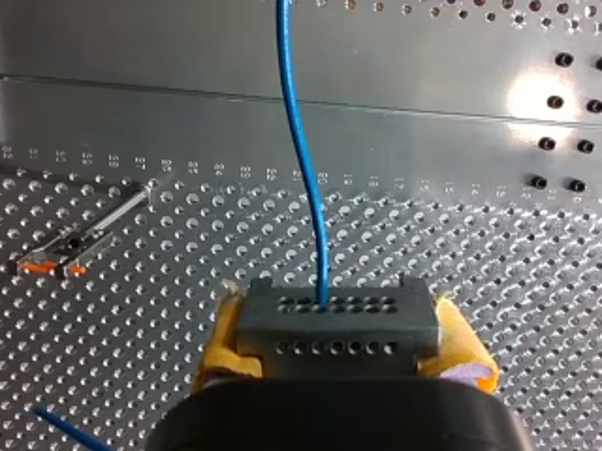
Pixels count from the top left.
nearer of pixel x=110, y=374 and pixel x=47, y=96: pixel x=47, y=96
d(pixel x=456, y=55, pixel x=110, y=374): 38cm
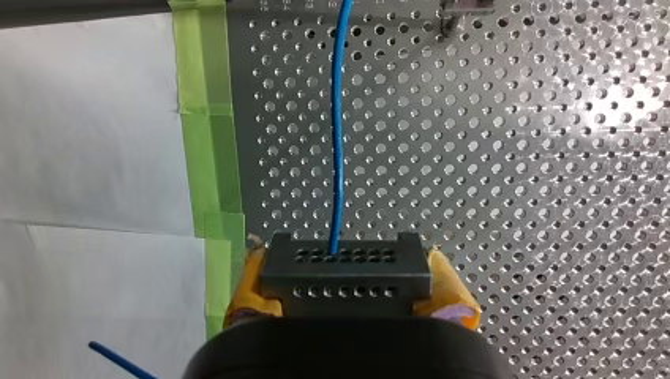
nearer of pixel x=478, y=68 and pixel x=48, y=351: pixel x=478, y=68
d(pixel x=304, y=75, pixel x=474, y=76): 15cm
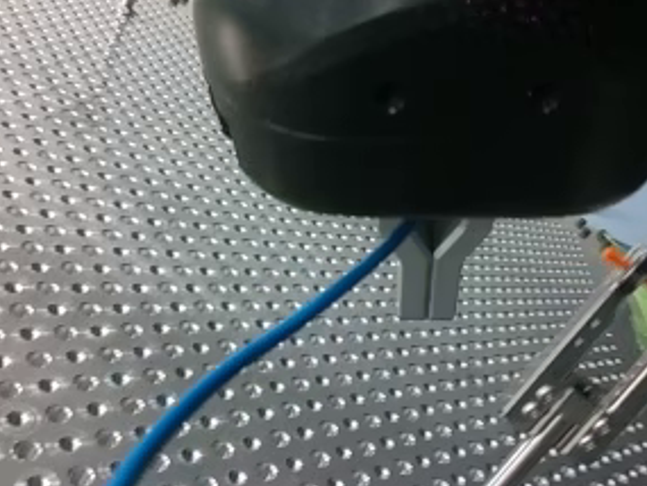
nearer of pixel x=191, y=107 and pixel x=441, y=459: pixel x=441, y=459
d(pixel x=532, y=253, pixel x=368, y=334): 30cm
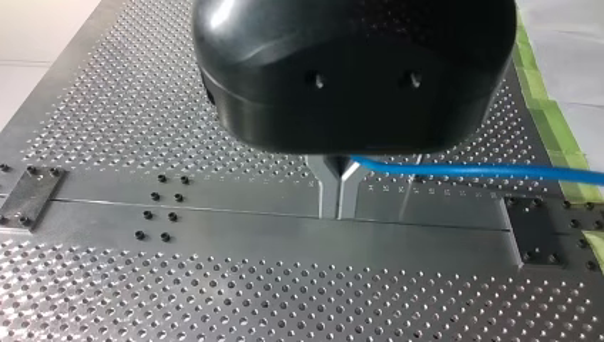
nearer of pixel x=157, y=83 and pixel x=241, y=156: pixel x=241, y=156
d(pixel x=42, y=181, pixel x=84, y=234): 11cm
